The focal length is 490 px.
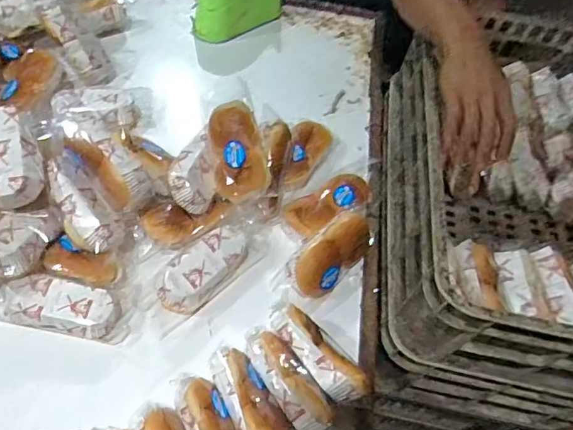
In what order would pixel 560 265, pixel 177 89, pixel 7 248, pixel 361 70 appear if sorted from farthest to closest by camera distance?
pixel 361 70, pixel 177 89, pixel 560 265, pixel 7 248

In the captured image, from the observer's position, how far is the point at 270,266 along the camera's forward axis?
711 mm

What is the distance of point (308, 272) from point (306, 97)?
0.417 m

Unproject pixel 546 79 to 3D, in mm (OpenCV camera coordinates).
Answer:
(409, -211, 929)

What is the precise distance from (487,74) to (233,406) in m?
0.527

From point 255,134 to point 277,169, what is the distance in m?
0.070

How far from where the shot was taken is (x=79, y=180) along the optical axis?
2.097ft

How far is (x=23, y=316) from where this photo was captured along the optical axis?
21.96 inches

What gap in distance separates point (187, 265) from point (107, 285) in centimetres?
11.3

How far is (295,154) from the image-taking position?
2.628ft

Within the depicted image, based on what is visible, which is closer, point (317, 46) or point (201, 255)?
point (201, 255)

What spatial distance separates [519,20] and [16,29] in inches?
33.22

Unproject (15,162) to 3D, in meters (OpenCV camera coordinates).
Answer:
(-0.338, -0.067, 0.572)

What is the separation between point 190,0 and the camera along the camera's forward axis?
1083 mm

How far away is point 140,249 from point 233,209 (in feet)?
0.474

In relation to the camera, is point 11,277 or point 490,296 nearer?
point 11,277

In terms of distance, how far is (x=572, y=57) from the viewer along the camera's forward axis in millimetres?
955

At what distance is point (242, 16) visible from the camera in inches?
40.58

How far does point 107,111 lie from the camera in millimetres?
783

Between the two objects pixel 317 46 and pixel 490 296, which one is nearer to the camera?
pixel 490 296

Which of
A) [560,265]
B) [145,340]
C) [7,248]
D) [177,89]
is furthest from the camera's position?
[177,89]

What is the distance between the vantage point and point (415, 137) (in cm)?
77.7

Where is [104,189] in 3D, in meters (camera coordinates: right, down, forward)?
(-0.247, -0.034, 0.637)
